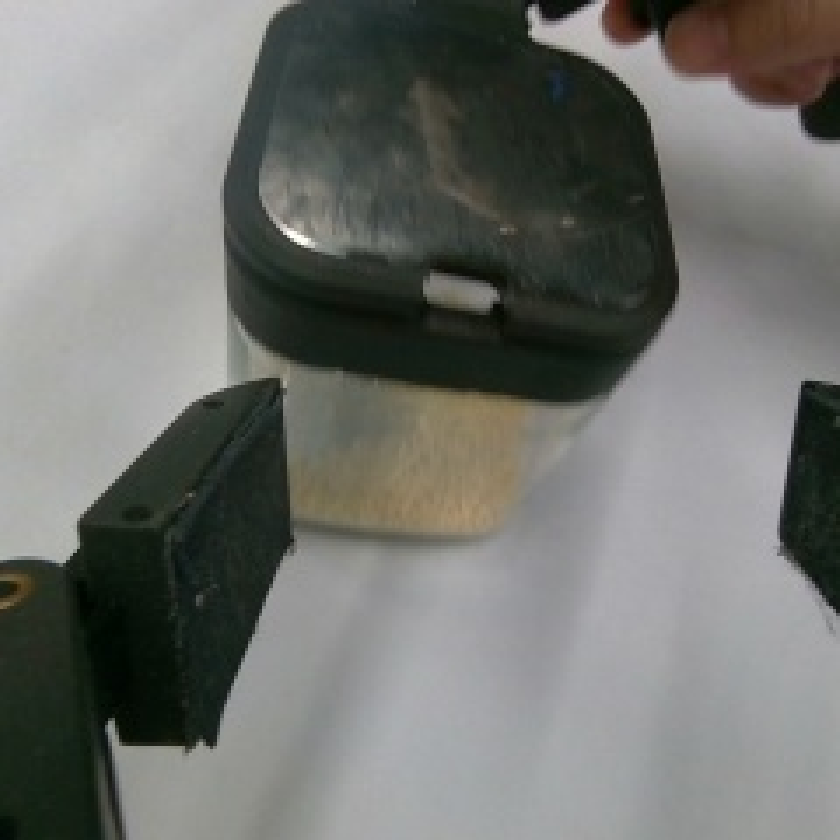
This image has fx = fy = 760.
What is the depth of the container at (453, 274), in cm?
12.7
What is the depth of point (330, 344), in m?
0.124
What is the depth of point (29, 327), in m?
0.188
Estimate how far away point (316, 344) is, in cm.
12.4
